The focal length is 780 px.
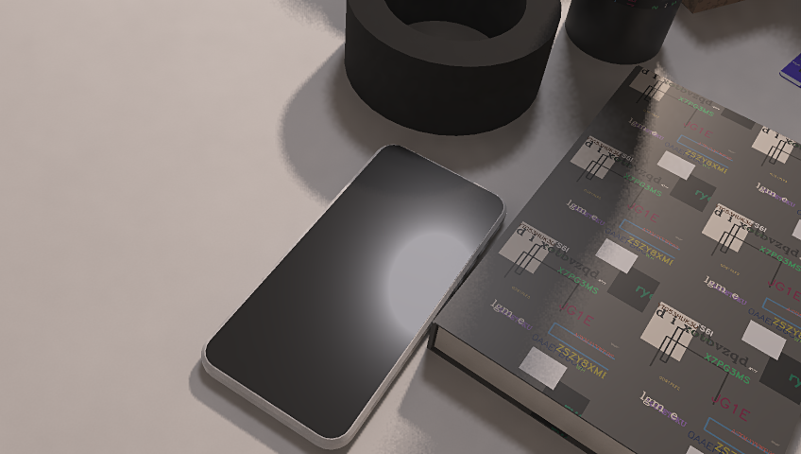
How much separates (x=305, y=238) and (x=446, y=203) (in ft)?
0.229

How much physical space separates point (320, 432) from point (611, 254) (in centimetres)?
14.8

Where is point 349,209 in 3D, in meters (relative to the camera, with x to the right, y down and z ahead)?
(-0.024, -0.008, 0.366)

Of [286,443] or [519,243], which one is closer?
[286,443]

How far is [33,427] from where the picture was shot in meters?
0.300

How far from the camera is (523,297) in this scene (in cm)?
32.7

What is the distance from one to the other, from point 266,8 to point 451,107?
0.469 ft

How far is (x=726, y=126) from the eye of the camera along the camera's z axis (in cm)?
39.9

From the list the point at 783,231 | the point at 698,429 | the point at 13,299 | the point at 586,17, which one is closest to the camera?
the point at 698,429

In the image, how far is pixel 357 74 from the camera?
0.413 m

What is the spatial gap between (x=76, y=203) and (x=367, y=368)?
162mm

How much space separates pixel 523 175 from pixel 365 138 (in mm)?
84

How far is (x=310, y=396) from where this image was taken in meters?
0.308

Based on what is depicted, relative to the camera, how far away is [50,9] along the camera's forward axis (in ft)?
1.459

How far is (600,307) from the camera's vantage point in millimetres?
327

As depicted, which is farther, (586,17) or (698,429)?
(586,17)

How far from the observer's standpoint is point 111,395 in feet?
1.017

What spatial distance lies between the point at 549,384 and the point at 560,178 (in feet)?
0.355

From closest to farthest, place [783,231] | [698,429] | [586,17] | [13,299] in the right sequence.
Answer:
[698,429]
[13,299]
[783,231]
[586,17]

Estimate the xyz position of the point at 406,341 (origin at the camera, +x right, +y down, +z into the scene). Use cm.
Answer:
(0.3, 4.8, 32.6)

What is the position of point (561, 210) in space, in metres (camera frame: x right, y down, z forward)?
(0.074, -0.008, 0.357)

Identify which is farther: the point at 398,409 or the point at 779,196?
the point at 779,196

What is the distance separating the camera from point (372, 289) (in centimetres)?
34.0
